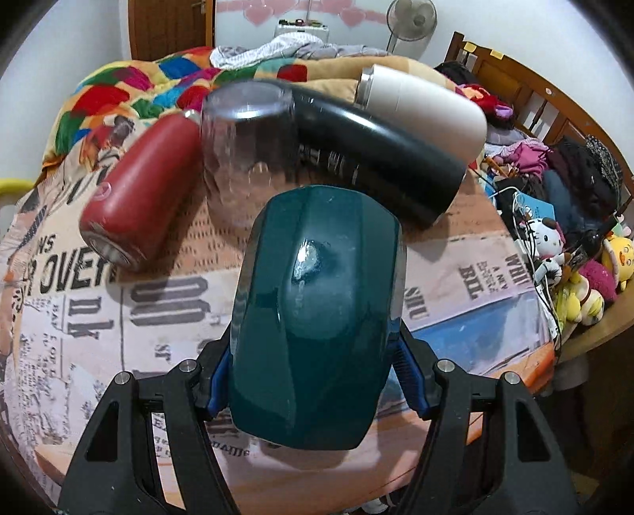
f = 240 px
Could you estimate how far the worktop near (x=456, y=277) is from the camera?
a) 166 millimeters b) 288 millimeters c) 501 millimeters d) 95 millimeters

a

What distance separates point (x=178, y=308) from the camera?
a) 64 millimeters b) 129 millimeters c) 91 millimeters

b

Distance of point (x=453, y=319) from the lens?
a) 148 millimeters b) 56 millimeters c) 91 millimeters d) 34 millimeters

a

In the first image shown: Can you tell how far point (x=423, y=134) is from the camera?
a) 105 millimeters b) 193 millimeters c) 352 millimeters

b

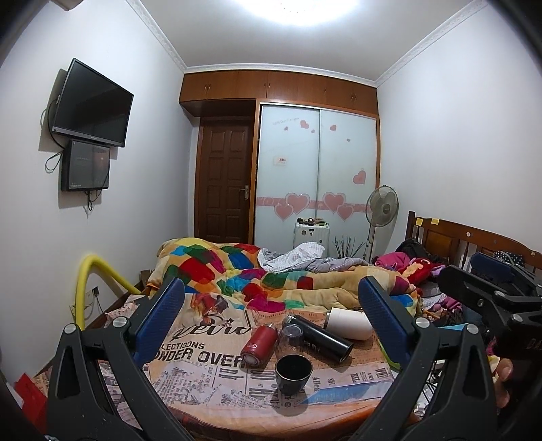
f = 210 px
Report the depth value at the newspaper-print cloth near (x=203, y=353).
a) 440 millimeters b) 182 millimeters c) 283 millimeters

a

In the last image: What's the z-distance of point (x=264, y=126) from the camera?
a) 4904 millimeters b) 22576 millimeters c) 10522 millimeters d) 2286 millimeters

d

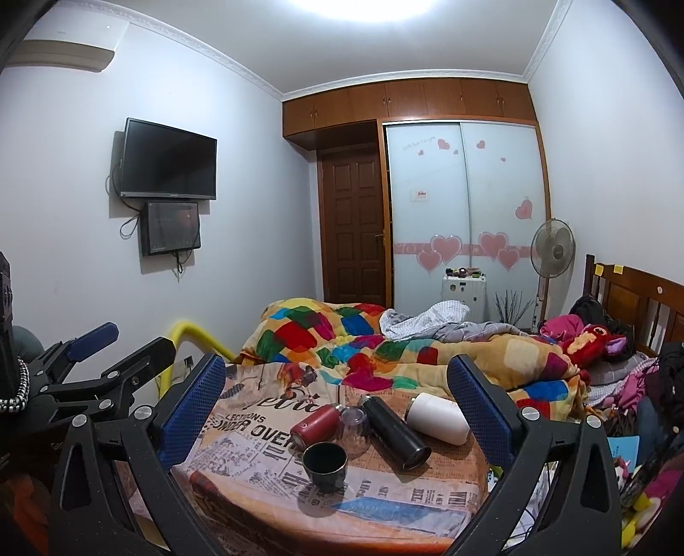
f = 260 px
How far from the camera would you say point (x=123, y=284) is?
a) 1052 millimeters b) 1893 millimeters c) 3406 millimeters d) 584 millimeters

a

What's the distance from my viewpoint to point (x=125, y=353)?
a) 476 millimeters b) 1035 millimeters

b

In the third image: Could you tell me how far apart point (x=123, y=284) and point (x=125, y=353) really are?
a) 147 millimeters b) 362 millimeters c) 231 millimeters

b

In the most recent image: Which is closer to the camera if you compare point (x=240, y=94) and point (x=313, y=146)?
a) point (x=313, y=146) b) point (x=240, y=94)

b

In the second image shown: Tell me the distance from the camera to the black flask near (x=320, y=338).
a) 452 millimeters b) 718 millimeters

a

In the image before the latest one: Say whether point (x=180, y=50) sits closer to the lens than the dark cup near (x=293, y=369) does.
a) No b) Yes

a

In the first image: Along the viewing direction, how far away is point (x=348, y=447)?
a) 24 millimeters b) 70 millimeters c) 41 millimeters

b

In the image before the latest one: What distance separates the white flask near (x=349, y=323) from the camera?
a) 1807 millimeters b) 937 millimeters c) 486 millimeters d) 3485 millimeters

c

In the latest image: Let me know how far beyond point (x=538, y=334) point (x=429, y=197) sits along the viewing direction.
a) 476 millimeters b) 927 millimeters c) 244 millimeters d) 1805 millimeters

b

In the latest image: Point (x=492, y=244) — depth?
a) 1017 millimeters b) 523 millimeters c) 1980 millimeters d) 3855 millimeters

c

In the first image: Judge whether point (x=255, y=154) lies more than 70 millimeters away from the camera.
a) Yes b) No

a

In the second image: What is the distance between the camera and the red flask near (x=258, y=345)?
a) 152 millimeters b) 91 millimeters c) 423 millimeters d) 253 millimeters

c

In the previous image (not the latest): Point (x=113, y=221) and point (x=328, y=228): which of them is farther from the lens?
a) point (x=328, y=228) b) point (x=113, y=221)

a

